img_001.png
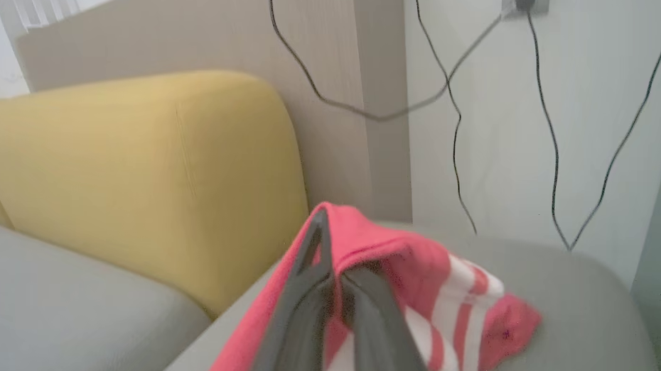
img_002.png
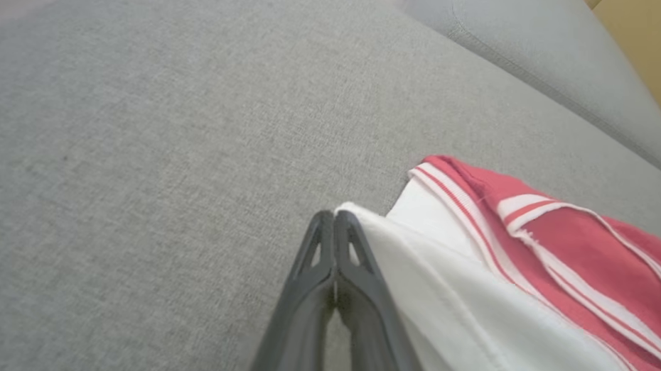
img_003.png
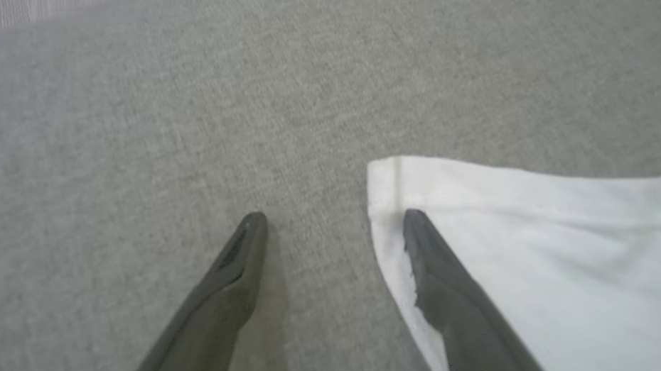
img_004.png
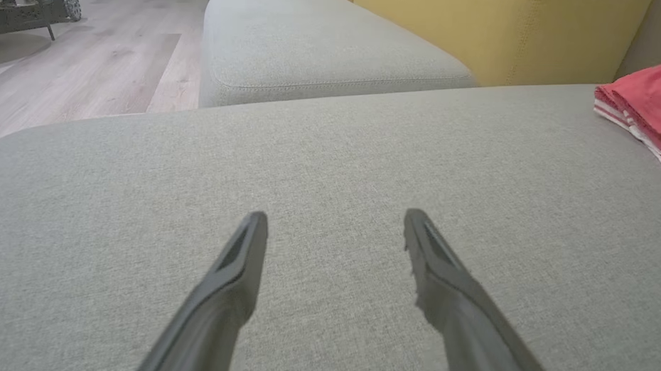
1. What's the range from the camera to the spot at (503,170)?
30.8 cm
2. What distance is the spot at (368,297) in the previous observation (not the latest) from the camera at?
9.3 cm
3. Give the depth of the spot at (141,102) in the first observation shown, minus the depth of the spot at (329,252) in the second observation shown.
50.6 cm
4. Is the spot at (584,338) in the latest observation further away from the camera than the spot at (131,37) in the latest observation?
no
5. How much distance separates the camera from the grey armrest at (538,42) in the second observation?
55.7 cm
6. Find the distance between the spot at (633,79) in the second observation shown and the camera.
70.6 cm
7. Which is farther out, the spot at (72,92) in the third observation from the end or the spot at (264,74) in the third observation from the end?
the spot at (264,74) in the third observation from the end
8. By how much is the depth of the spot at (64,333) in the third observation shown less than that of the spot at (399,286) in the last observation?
12.5 cm
